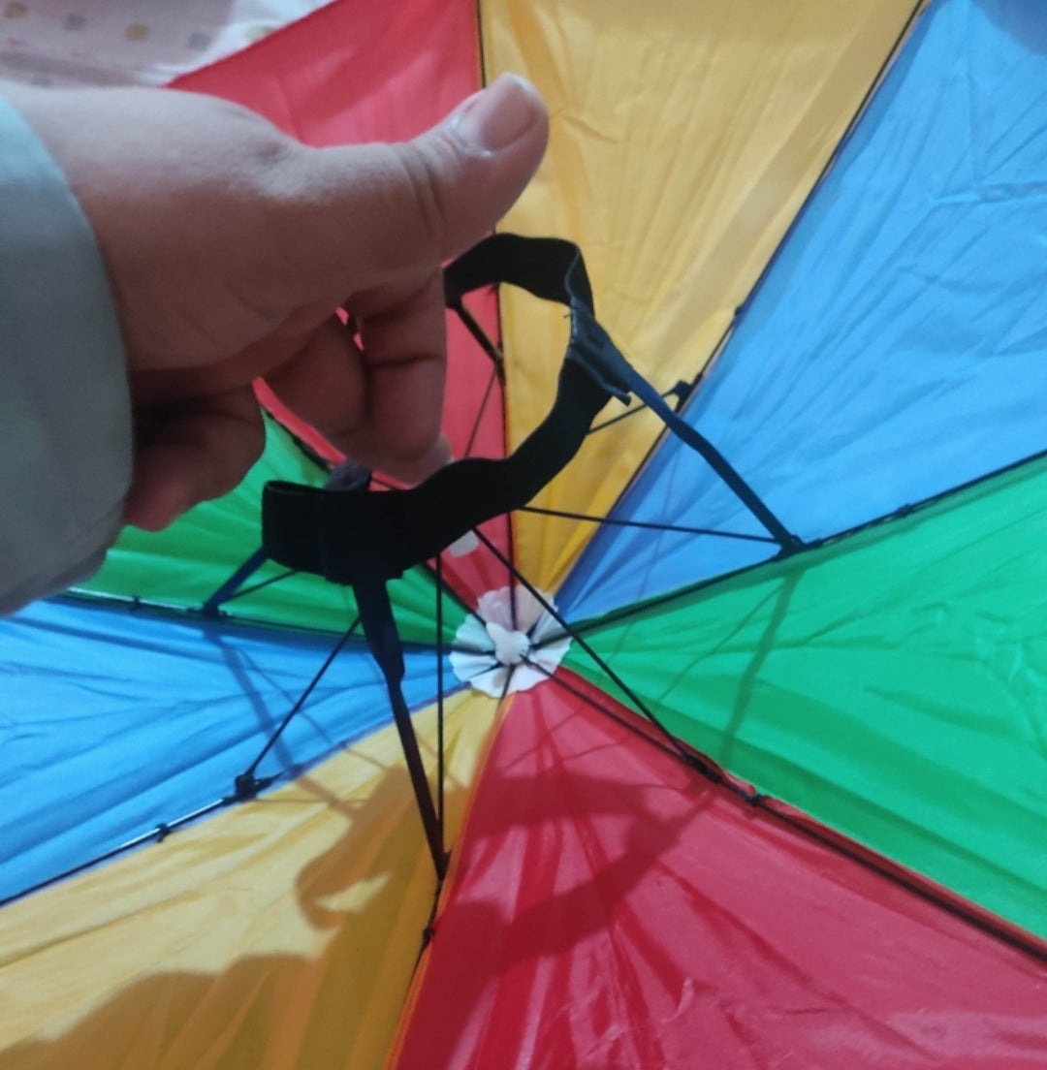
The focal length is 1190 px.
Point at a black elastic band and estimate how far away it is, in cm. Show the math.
Location: (471, 486)
Edge pixels: (364, 630), (594, 315)
Apparent size = √((594 - 364)² + (630 - 315)²) = 390 px
Physical size ≈ 9.6 cm
Distance = focal length × physical size / apparent size = 1190 × 9.6 / 390 = 29.3 cm
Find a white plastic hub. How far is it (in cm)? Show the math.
Location: (507, 644)
Edge pixels: (455, 676), (553, 616)
Apparent size = √((553 - 455)² + (676 - 616)²) = 115 px
Physical size ≈ 4.4 cm
Distance = focal length × physical size / apparent size = 1190 × 4.4 / 115 = 45.5 cm
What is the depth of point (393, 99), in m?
0.46
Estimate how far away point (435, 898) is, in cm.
33.9
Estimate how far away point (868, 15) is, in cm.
41.5
